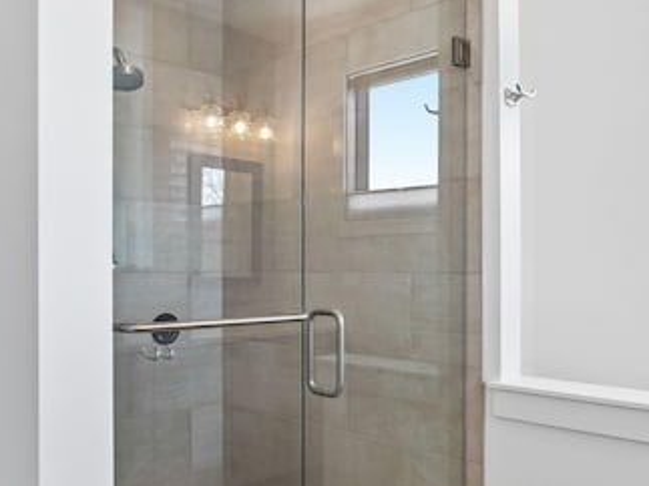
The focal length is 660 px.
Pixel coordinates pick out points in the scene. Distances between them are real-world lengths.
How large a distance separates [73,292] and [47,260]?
0.07 meters

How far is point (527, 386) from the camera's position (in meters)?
1.88

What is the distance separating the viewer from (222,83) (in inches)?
65.5

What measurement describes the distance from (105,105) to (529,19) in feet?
7.83

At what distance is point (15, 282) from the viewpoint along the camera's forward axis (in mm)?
1117

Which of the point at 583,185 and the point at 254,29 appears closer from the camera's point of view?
the point at 254,29

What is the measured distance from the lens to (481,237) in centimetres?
201

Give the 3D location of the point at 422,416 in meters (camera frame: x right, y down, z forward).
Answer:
(0.30, 0.53, 1.99)

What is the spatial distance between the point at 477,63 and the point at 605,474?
4.03 ft

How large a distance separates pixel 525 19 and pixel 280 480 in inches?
90.1

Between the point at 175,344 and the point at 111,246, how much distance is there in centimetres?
42

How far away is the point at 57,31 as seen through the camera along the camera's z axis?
1.08 meters

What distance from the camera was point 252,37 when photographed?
1.74 meters

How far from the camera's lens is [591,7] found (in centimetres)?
278

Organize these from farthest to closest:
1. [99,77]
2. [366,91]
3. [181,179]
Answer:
1. [366,91]
2. [181,179]
3. [99,77]

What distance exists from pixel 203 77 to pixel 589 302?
1931mm

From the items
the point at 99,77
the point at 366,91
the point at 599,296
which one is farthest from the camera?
the point at 599,296

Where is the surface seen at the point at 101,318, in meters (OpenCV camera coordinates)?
(-0.38, 0.13, 1.13)

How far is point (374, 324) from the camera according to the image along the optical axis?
1.93m

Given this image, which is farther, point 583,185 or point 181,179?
point 583,185

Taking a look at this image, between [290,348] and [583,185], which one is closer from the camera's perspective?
[290,348]

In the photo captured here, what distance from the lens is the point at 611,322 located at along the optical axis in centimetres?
270

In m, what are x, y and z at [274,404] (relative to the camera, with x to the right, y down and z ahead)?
(-0.13, 0.44, 1.77)
